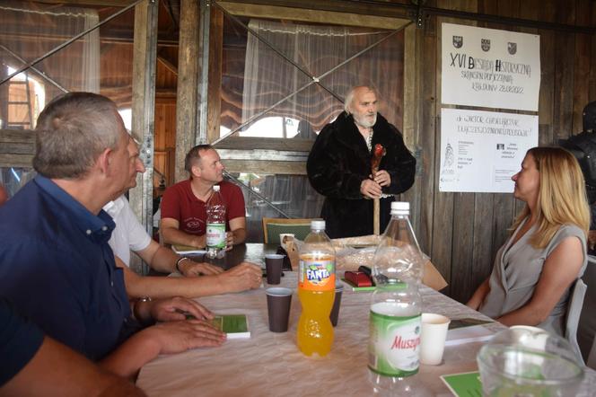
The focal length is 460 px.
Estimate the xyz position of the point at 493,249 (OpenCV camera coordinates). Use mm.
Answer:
(1889, 491, 4465)

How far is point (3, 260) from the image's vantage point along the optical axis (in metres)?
0.84

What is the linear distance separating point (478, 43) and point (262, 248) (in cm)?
304

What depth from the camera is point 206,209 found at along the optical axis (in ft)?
9.95

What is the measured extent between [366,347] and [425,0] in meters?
3.77

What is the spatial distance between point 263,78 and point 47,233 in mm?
3206

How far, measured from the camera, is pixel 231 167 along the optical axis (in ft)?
12.7

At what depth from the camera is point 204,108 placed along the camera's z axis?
3732 mm

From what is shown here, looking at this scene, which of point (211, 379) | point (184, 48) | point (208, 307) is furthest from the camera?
point (184, 48)

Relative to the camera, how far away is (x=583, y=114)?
11.4 feet

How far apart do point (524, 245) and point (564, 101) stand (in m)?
3.43

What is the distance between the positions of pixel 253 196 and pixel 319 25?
1589 mm

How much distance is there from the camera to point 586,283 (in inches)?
69.5

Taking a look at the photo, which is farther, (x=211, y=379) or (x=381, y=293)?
(x=381, y=293)

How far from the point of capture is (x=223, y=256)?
2.23 m

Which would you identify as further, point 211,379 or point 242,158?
point 242,158

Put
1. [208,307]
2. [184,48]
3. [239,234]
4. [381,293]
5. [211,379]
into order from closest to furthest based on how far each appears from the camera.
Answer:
[211,379] < [381,293] < [208,307] < [239,234] < [184,48]

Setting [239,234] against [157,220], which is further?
[157,220]

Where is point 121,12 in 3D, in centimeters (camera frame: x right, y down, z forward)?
(-139, -147, 364)

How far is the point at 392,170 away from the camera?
329 centimetres

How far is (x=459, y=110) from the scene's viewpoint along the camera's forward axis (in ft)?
13.9

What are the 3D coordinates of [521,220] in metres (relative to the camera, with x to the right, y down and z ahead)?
(0.99, 0.10, 2.04)

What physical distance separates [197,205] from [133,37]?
5.40 feet
